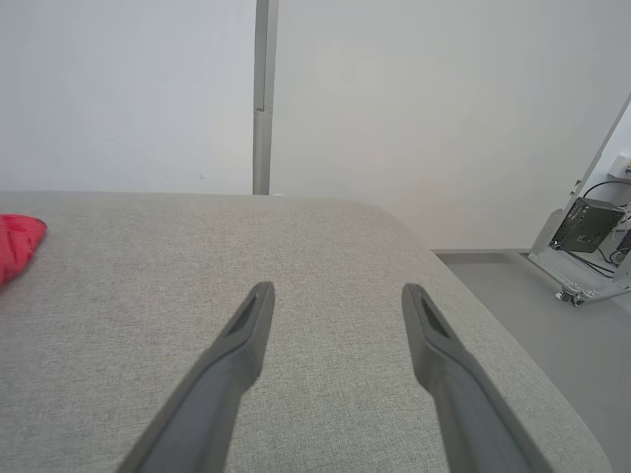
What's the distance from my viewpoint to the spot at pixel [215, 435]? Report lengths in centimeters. 6.8
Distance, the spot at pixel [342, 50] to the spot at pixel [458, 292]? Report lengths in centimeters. 52.6
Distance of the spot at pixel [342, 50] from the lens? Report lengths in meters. 0.640
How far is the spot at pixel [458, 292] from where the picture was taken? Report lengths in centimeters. 36.0
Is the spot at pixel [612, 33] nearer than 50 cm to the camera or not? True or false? False.
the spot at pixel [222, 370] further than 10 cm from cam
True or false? False.
